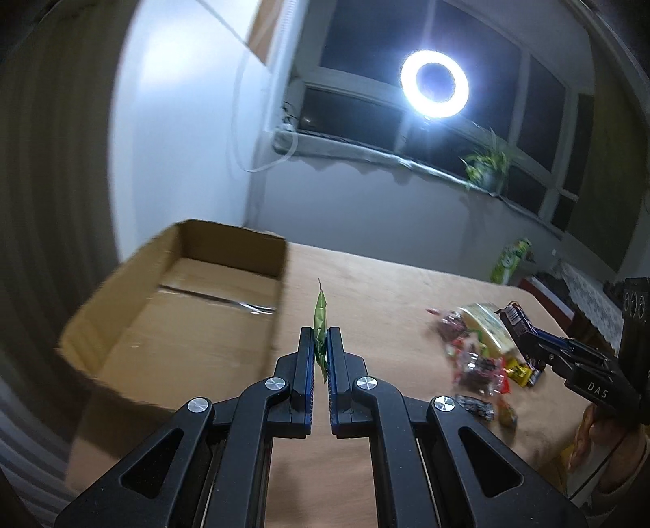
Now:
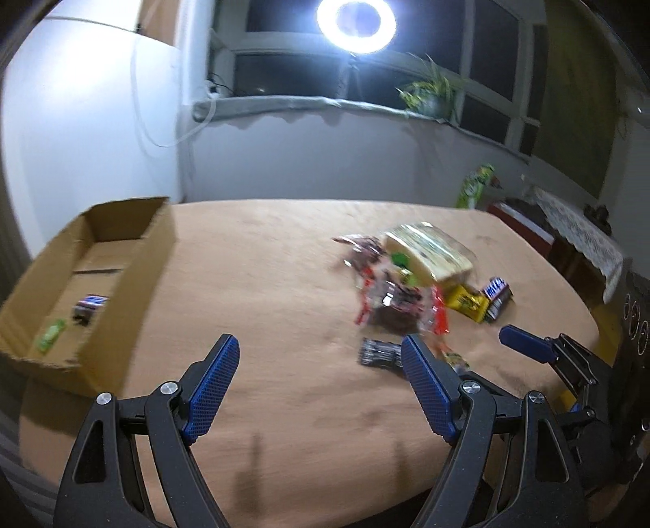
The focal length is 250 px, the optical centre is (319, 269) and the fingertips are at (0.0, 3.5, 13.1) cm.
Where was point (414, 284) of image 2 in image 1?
[488, 355]
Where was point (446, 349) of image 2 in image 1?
[508, 405]
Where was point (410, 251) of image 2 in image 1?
[482, 327]
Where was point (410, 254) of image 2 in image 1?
[482, 330]
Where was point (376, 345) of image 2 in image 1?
[465, 399]
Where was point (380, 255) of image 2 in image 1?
[467, 331]
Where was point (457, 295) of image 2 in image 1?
[511, 365]
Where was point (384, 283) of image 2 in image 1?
[469, 353]
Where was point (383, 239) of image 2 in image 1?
[460, 314]
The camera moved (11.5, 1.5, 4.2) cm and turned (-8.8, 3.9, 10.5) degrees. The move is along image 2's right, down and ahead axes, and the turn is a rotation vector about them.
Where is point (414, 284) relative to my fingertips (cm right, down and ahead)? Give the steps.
Match in image 1: (488, 355)
Lens distortion: too large to triangulate
Depth ≈ 24.1 cm
Right of the camera ≈ 9.7 cm
Down from the camera ≈ 1.5 cm
From the fingertips = (right, down, depth) - fingertips = (9.7, 1.5, 24.1) - (0.0, 3.5, 13.1) = (9.7, -2.0, 11.0) cm
Between the fingers? no
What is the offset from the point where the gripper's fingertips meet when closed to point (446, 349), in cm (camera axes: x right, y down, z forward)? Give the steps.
Match in image 1: (508, 405)
Lens distortion: too large to triangulate
Depth ≈ 19.3 cm
Right of the camera ≈ 11.3 cm
Down from the camera ≈ 7.1 cm
From the fingertips = (right, down, depth) - fingertips = (11.3, 7.1, 19.3) - (0.0, 3.5, 13.1) = (11.3, 3.6, 6.2) cm
Between the fingers? no
